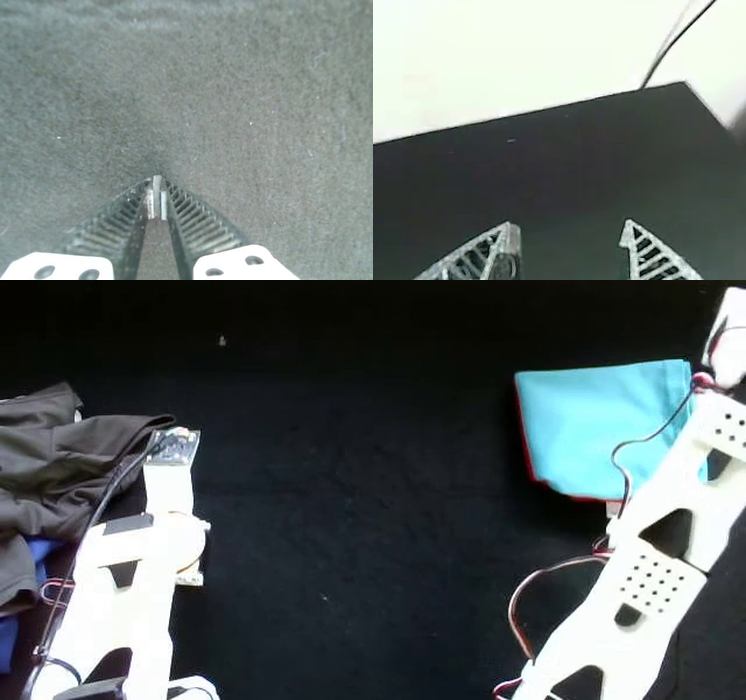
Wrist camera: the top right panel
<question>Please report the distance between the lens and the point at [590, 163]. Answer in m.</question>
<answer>0.404 m</answer>
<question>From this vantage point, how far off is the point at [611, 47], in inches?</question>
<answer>16.4 in</answer>
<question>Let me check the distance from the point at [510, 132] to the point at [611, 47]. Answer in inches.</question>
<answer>4.3 in</answer>
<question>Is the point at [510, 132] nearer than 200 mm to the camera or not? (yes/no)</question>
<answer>No</answer>
